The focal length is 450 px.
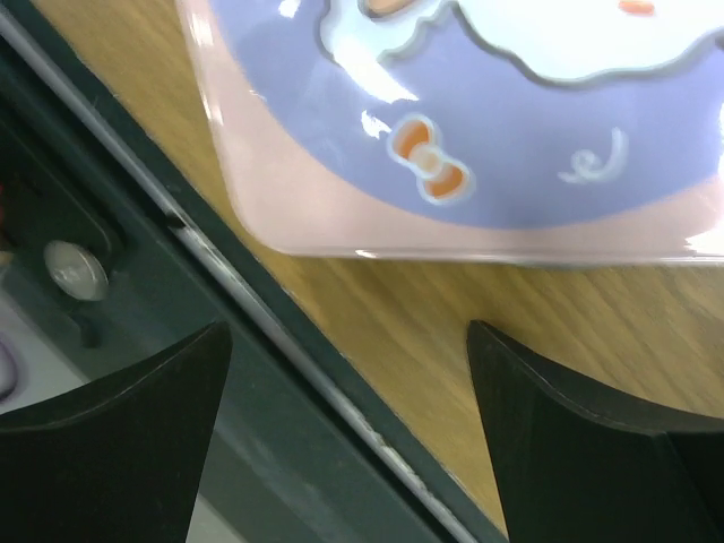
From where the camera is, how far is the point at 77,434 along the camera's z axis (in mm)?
71

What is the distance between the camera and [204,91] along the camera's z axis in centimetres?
14.1

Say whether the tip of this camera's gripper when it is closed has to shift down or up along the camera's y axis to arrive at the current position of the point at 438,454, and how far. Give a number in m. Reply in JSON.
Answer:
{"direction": "down", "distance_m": 0.055}

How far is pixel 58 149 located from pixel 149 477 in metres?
0.161

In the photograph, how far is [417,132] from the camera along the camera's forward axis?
0.397 ft

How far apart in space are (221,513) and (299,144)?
234 mm

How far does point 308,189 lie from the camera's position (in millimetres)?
140

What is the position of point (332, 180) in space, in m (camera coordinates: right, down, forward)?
(-0.010, -0.029, 0.136)

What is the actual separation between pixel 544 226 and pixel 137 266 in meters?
0.173

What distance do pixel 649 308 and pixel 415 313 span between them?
0.072 meters

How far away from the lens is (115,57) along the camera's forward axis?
0.159m

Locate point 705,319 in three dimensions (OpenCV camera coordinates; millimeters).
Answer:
(97, 13, 125)

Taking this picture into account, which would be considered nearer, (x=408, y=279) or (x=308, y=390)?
(x=408, y=279)

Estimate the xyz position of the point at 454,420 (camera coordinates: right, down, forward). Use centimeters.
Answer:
(3.5, 5.7, 17.3)

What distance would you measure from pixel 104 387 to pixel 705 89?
143 millimetres

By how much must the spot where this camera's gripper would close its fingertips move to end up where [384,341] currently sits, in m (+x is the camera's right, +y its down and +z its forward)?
(0.013, 0.006, 0.020)

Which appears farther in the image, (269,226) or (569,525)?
(269,226)

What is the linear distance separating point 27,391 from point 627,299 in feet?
1.134

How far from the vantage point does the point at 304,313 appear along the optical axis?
179mm

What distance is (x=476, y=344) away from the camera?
0.452 ft

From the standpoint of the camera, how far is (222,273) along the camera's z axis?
7.50 inches

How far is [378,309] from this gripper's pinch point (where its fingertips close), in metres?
0.019

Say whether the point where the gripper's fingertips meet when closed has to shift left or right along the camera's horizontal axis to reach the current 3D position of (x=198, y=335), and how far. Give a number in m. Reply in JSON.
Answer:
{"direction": "left", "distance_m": 0.043}

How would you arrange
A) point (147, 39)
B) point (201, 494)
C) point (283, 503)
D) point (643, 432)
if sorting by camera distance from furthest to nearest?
point (201, 494), point (283, 503), point (147, 39), point (643, 432)

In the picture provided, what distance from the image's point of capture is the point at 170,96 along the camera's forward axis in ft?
0.516

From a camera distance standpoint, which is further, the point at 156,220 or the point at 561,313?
the point at 156,220

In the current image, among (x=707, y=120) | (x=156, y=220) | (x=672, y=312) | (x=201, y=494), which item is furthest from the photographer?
(x=201, y=494)
